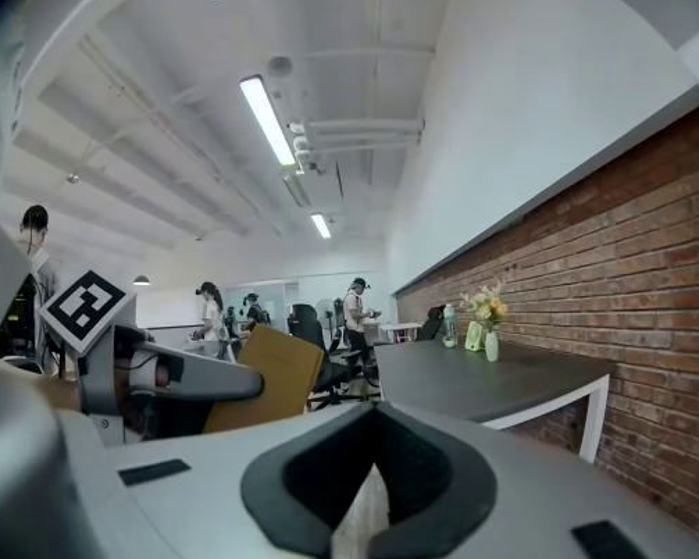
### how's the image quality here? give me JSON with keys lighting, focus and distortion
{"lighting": "indoor, overhead lights on", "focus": "somewhat soft", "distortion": "strong wide-angle"}

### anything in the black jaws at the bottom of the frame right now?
No, they look empty

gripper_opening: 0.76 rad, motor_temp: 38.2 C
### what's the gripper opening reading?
0.76 rad

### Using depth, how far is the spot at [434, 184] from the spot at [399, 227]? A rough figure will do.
around 1.9 m

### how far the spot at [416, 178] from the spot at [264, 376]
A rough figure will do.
around 2.8 m

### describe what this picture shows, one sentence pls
A wide-angle view from a gripper camera in an indoor workspace with a brick wall, a dark-topped table with flowers on it, office chairs, and several people in the background.

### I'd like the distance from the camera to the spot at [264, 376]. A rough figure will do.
around 0.2 m

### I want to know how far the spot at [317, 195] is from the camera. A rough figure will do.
around 3.5 m

